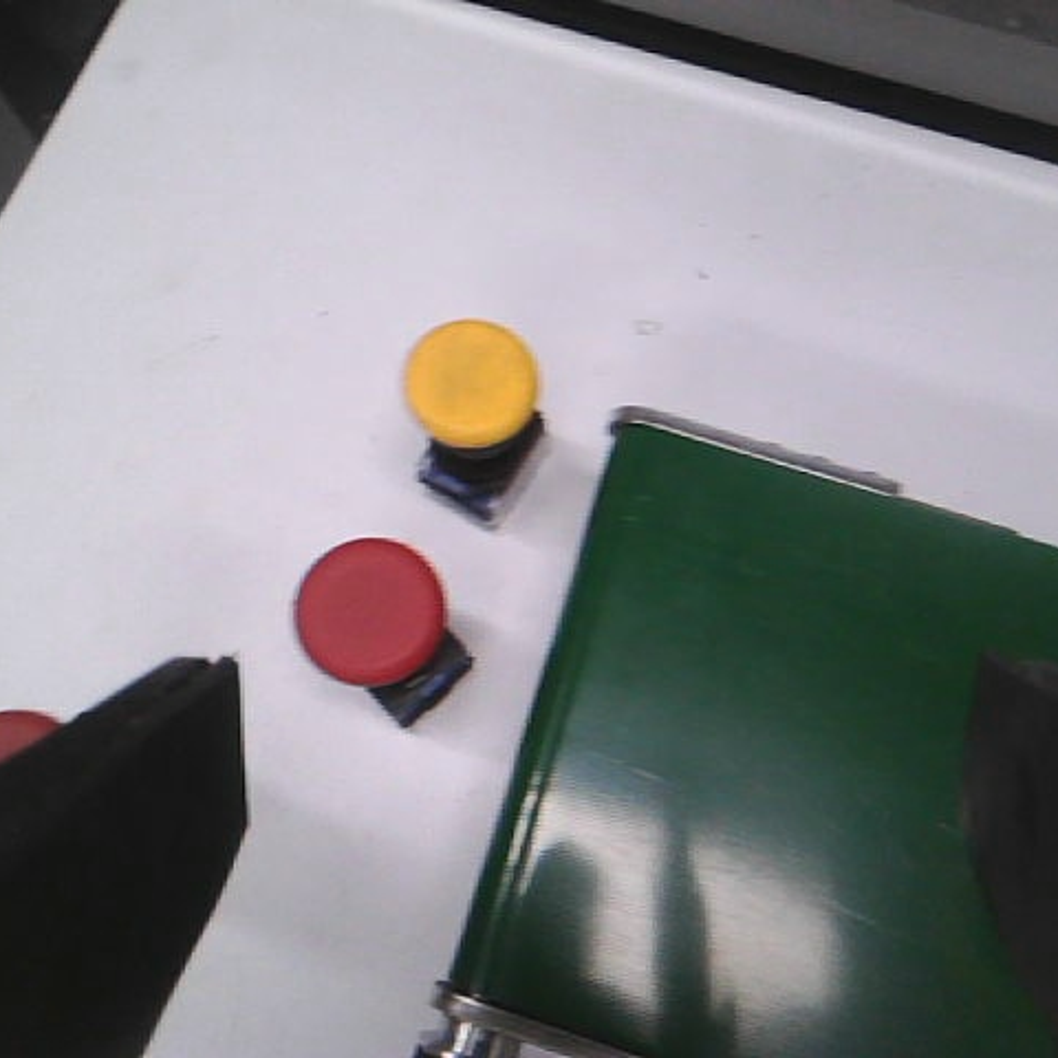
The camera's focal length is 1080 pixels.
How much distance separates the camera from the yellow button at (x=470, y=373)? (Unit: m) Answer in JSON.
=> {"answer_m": 0.299}
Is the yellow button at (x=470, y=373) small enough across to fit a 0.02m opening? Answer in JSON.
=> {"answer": false}
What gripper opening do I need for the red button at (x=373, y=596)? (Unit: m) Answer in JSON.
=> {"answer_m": 0.036}
